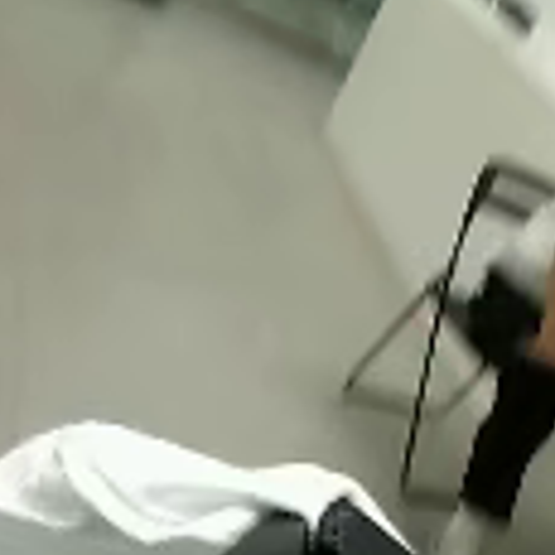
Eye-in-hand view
Which one is deeper in the image, the point at (113,345) or the point at (118,234)?
the point at (118,234)
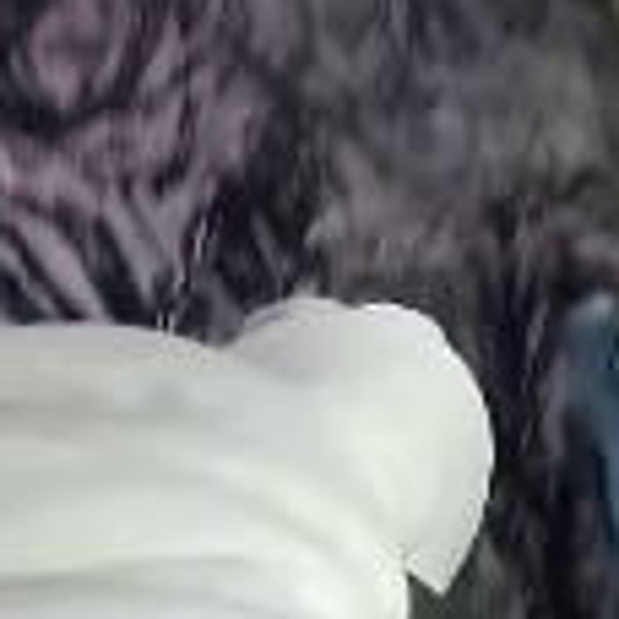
Which one is deeper in the image, the point at (594,534) or the point at (323,295)?
the point at (594,534)
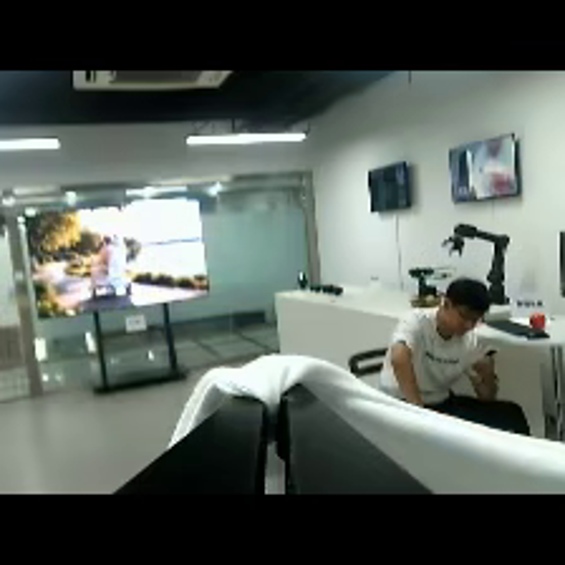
Which one is deeper in the image, the point at (500,425) or the point at (369,326)?
the point at (369,326)
